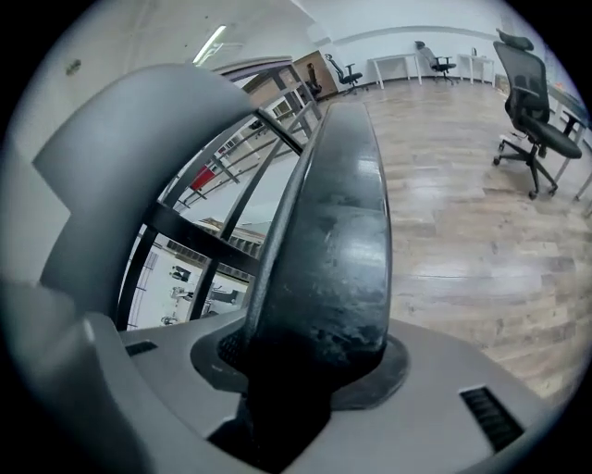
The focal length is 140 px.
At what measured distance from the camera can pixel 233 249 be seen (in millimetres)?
427

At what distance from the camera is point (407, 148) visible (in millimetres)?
930

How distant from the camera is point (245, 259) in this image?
1.527ft
